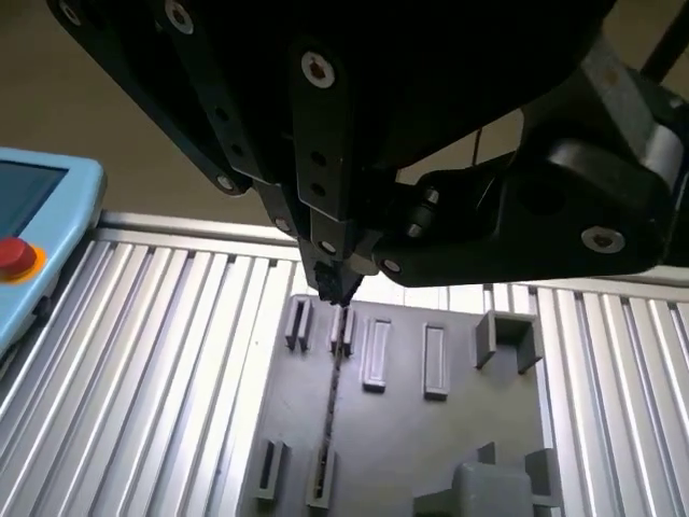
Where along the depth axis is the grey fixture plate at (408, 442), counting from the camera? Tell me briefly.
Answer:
30.6 centimetres or so.
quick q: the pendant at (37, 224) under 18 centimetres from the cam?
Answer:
No
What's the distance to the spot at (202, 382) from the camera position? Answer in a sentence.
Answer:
Its depth is about 33.9 centimetres.
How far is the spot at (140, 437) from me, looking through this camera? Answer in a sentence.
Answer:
That's 31.7 centimetres.
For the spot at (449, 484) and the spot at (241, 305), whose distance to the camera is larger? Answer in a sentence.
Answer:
The farther one is the spot at (241, 305).
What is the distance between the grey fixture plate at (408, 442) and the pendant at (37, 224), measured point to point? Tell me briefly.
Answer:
Somewhere around 36.5 centimetres.
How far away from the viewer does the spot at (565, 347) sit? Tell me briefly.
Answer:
Looks like 35.2 centimetres.
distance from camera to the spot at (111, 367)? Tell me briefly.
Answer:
About 34.5 centimetres from the camera.
